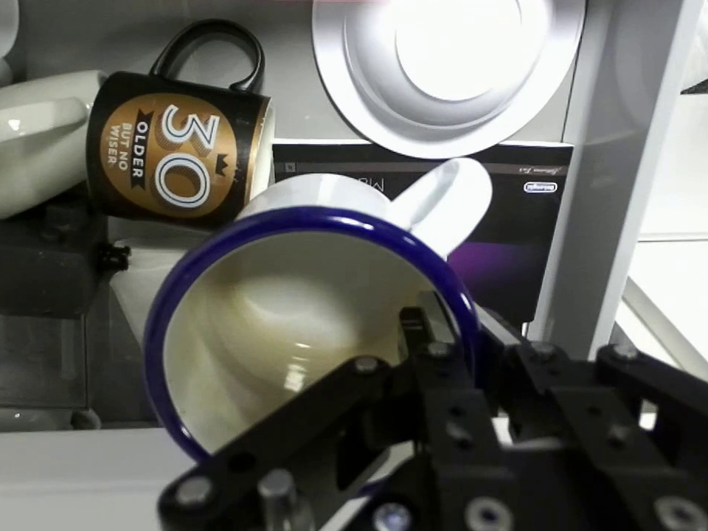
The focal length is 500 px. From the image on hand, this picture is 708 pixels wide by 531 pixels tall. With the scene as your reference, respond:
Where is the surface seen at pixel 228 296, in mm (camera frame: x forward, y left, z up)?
(189, 47, -11)

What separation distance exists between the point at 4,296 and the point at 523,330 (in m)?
0.388

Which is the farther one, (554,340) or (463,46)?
(554,340)

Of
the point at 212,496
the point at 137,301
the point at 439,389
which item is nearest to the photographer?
the point at 212,496

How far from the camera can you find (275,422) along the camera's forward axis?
101mm

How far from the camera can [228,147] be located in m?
0.271

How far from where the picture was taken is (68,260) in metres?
0.320

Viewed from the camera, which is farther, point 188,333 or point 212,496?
point 188,333

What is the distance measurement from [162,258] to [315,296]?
21.3cm

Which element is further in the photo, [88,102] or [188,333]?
[88,102]

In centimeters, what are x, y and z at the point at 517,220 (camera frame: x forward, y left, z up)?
(37.9, -12.2, 3.3)

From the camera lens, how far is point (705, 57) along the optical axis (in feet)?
3.232

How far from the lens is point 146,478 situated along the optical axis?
0.239 meters

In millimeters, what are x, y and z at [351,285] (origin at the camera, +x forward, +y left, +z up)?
(191, 1, -7)

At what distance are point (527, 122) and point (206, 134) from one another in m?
0.214

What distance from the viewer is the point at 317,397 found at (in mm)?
109

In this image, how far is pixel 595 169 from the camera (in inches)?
13.34

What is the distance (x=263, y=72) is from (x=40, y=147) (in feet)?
0.457

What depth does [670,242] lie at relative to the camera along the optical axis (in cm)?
44.3

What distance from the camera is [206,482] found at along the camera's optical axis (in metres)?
0.083

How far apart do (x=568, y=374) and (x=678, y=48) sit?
0.761 feet

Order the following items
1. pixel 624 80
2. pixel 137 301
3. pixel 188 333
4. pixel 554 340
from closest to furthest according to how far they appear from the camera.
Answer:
1. pixel 188 333
2. pixel 624 80
3. pixel 137 301
4. pixel 554 340

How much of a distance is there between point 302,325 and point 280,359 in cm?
1.6
